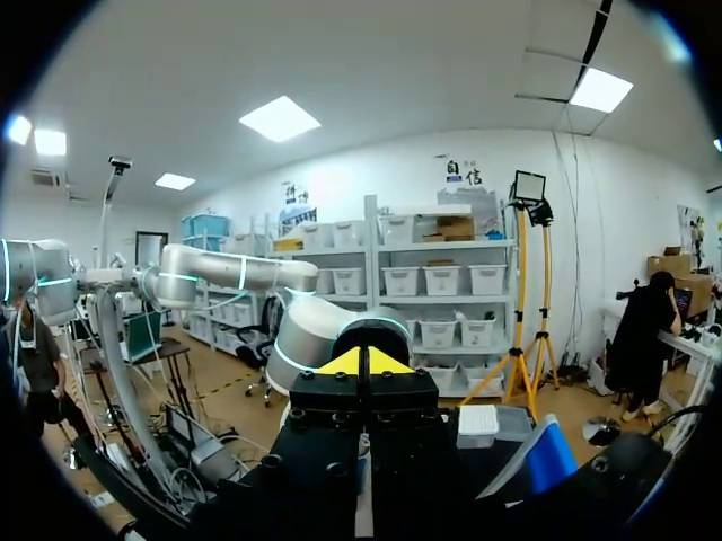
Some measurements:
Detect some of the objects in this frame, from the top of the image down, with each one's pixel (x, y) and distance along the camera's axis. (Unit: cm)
blue storage bin: [210, 224], 300.7 cm
cardboard box: [457, 227], 190.5 cm
white storage bin: [396, 230], 187.8 cm
white storage bin: [349, 233], 206.7 cm
white storage bin: [315, 236], 215.9 cm
white storage bin: [445, 280], 173.5 cm
white storage bin: [486, 280], 161.7 cm
white storage bin: [398, 281], 186.3 cm
white storage bin: [346, 281], 203.3 cm
white storage bin: [325, 284], 213.5 cm
white storage bin: [241, 311], 255.7 cm
white storage bin: [474, 333], 164.2 cm
white storage bin: [439, 335], 170.4 cm
black office chair: [257, 340], 234.6 cm
yellow tripod: [543, 340], 144.5 cm
yellow tripod: [516, 354], 139.2 cm
white storage bin: [442, 375], 174.3 cm
white storage bin: [494, 388], 158.6 cm

